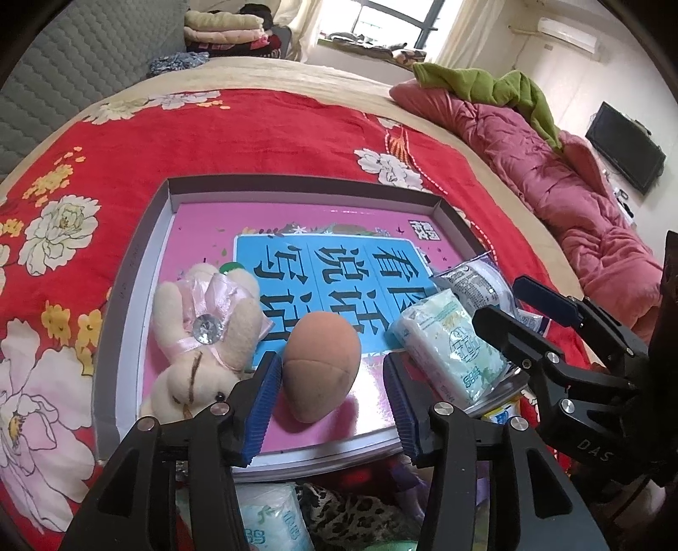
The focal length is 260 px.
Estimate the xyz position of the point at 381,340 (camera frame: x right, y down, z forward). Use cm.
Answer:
(3.2, 3.3, 17.4)

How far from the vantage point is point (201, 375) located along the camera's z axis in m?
0.10

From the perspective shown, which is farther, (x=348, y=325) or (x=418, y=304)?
(x=418, y=304)

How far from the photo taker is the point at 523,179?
579 mm

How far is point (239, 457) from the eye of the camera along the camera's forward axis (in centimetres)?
6.1

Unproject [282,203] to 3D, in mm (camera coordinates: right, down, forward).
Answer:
(-50, -85, 241)

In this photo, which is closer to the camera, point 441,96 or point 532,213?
point 532,213

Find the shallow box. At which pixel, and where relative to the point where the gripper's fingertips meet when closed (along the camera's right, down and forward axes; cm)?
(140,237), offset (-13.8, -7.3, 1.6)

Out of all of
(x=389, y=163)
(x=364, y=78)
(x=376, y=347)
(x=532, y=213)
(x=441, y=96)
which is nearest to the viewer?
(x=376, y=347)

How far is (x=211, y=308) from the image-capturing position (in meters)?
0.12

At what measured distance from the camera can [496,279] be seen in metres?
0.18

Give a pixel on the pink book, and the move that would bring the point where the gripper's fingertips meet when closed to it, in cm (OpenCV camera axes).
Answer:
(296,220), offset (-3.4, -9.9, 10.1)

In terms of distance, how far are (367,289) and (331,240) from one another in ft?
0.19

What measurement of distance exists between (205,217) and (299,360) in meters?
0.16

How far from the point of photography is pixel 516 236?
357 millimetres

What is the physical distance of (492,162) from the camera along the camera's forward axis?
64.4cm

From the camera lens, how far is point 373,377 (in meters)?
0.16

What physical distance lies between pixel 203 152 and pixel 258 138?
0.269 feet

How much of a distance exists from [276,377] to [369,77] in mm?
2966
